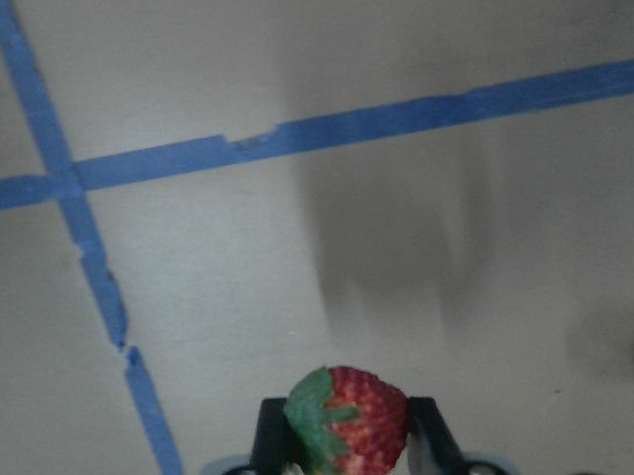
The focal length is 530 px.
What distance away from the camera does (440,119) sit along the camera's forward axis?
0.160 metres

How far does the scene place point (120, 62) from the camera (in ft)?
0.508

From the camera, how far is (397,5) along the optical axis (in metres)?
0.149

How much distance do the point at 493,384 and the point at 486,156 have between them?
0.084 m

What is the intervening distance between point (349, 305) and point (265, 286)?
1.16 inches

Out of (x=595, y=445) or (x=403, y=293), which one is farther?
(x=595, y=445)

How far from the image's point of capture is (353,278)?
0.588 feet

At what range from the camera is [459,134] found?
0.162 m

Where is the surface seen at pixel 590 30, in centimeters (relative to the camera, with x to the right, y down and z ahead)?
(7.7, -5.8, 15.1)

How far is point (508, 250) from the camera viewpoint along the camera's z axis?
6.90 inches

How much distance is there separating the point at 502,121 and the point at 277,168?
0.227ft

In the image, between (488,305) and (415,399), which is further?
(488,305)

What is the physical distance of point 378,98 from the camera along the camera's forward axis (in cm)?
15.8

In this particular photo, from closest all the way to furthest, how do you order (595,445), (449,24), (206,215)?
1. (449,24)
2. (206,215)
3. (595,445)

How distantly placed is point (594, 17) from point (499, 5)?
0.089 feet

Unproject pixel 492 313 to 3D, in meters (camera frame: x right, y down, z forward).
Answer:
(0.060, 0.026, 0.183)

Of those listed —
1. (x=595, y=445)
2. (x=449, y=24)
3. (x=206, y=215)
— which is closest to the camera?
(x=449, y=24)

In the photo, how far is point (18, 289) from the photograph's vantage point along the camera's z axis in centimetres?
18.1

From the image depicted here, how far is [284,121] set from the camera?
16.1 cm

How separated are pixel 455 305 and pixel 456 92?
71mm

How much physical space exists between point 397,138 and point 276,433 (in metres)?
0.092

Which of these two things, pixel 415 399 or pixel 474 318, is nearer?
pixel 415 399

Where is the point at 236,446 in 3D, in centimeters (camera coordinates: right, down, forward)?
(-3.1, 8.1, 20.5)
